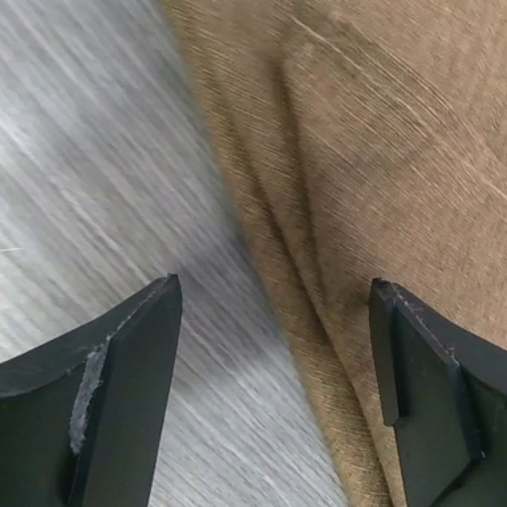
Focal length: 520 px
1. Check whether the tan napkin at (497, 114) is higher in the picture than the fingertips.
yes
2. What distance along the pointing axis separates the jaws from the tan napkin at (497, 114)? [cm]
6.0 centimeters
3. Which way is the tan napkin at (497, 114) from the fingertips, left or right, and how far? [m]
right 0.073 meters
